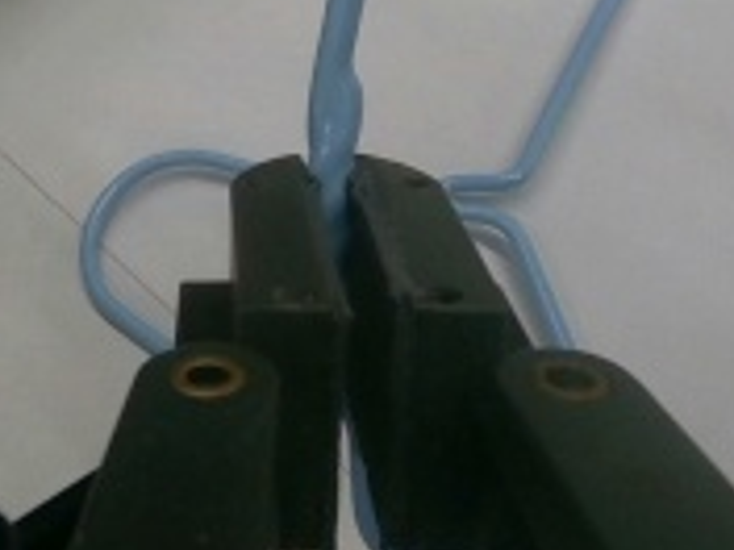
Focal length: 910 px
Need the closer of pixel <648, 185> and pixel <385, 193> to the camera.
pixel <385, 193>
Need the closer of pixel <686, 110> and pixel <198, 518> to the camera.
pixel <198, 518>
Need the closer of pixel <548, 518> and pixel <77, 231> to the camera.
pixel <548, 518>
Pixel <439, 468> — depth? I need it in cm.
~8.1 centimeters
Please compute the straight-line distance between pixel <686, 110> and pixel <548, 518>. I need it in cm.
~18.4 centimeters
